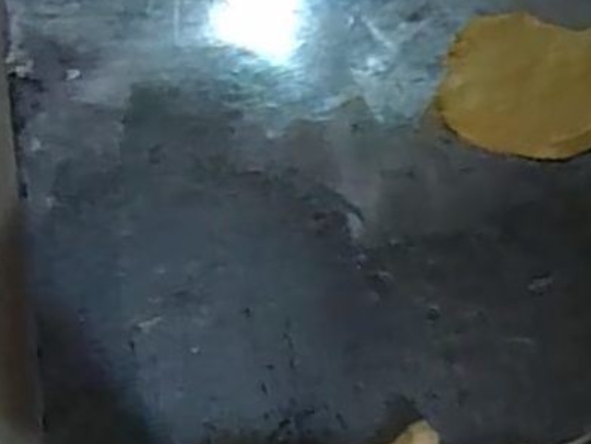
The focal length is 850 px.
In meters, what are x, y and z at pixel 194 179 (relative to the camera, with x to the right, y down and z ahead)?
(-0.062, -0.026, 0.533)

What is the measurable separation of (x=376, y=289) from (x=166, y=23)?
0.24m

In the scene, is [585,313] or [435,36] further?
[435,36]

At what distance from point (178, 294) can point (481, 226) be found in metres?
0.19

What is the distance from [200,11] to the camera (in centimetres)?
60.1

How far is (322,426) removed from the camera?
1.562 feet

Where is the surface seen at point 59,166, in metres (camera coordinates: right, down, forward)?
(-0.148, -0.034, 0.540)

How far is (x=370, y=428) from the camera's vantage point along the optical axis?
47.4cm

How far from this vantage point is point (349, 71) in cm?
57.2

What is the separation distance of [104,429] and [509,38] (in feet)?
1.19

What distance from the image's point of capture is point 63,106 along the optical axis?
0.56 metres

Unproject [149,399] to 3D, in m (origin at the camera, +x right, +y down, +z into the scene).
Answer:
(-0.084, 0.102, 0.483)

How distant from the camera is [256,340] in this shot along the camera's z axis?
1.628ft

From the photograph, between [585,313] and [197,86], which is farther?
[197,86]

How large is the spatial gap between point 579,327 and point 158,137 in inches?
11.13

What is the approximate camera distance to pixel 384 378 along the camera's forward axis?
485 mm

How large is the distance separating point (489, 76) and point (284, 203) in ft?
0.54

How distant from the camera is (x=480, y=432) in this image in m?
0.47

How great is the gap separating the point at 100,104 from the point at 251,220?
5.07 inches

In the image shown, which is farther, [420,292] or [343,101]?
[343,101]

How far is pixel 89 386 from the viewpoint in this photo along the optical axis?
0.49m
